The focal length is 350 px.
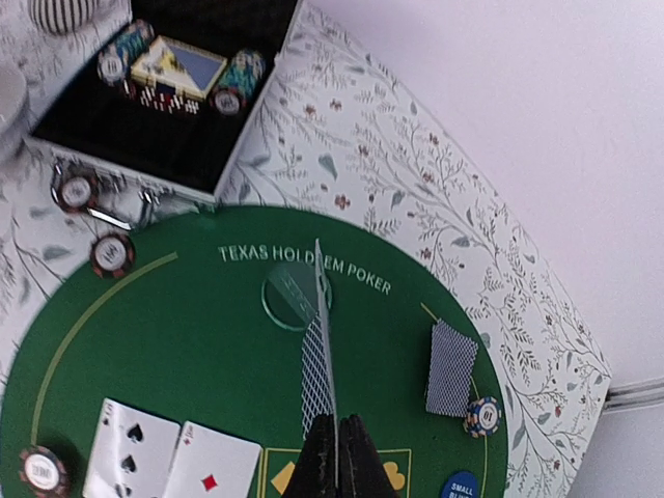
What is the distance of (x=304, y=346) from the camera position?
288 mm

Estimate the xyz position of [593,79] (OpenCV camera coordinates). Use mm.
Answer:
(294, -189, 293)

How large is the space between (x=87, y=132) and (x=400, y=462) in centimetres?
41.8

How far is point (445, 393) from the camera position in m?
0.310

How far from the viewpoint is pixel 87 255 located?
245 millimetres

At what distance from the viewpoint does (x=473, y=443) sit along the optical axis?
1.004 ft

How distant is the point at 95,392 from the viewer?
209mm

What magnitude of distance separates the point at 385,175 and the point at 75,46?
0.428 m

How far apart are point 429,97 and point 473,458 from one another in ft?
1.534

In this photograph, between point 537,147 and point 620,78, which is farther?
point 537,147

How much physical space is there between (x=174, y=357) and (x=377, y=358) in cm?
17.3

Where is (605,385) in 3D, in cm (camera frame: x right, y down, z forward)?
(44.0, 22.4, 42.6)

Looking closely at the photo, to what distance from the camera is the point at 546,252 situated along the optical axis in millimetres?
459

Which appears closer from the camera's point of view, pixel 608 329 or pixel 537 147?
pixel 537 147

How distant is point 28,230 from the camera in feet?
0.750

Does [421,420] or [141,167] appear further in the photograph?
[421,420]

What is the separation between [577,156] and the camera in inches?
14.06

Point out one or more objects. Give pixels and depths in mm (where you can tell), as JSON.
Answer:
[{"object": "clear disc", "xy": [293, 294]}, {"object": "deck box", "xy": [182, 67], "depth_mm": 319}, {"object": "striped mug", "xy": [62, 14]}]
